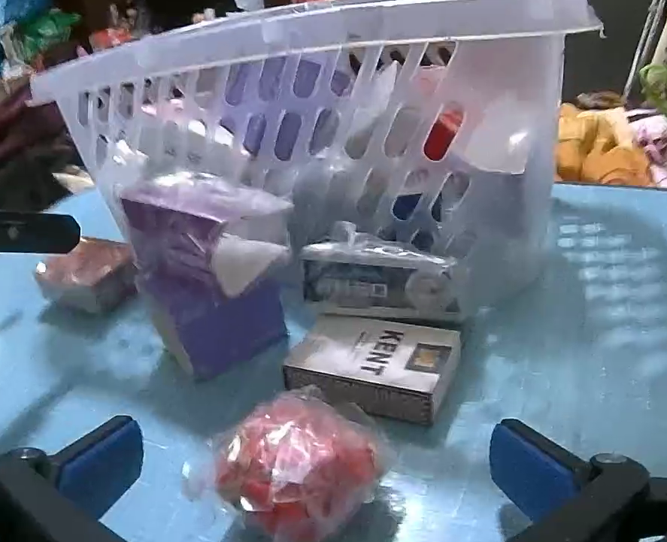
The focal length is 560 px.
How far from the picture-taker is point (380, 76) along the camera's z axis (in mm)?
194

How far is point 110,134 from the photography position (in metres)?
0.260

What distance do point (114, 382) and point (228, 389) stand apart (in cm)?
5.8

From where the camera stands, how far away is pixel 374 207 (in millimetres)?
225

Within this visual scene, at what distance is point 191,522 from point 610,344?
0.167 meters

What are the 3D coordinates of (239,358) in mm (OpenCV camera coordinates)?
(-38, 36, 225)

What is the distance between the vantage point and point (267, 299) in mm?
220

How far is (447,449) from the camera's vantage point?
17.2 cm

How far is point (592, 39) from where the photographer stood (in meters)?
2.250

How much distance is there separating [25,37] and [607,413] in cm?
332.5

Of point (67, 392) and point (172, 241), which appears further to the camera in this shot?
point (67, 392)

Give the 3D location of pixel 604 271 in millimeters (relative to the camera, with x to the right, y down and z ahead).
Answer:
(129, -1, 245)

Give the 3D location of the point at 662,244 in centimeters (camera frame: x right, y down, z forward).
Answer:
(17.1, -1.5, 25.6)

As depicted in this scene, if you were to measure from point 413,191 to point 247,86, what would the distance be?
7.8cm

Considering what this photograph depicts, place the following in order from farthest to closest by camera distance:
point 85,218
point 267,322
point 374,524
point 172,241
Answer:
point 85,218, point 267,322, point 172,241, point 374,524

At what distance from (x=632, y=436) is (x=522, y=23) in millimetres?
138

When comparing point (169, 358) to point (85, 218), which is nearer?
point (169, 358)

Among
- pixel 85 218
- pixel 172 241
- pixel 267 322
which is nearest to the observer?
pixel 172 241

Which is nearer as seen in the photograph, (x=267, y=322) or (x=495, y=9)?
(x=495, y=9)

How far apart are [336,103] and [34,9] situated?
3278mm

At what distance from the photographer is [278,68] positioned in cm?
20.3

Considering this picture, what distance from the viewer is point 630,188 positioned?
0.317 meters

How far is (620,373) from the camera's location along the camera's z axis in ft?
0.604
